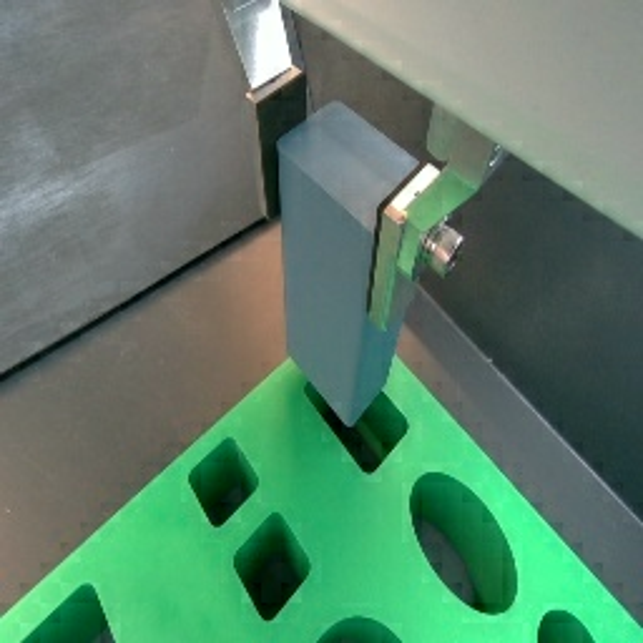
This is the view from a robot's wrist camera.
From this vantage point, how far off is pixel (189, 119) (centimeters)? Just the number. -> 32.6
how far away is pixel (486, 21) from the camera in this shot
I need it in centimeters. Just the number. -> 6.7
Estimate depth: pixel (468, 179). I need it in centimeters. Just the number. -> 9.8
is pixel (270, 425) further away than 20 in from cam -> Nope
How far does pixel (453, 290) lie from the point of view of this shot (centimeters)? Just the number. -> 31.0
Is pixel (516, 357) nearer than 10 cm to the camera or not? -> Nope
